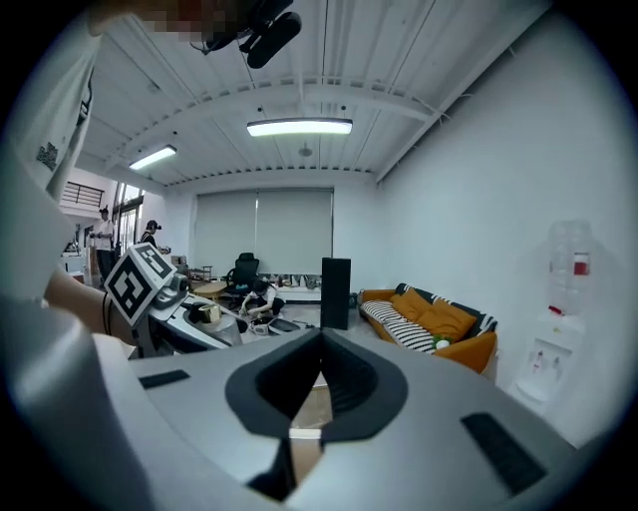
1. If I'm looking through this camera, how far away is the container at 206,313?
0.5 ft
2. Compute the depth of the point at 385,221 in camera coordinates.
10.4 ft
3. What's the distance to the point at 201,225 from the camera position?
11.0 ft
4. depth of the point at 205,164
8.2 ft
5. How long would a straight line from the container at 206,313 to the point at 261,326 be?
7.0 ft
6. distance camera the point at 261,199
11.2 ft
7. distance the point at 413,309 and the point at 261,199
12.4 ft
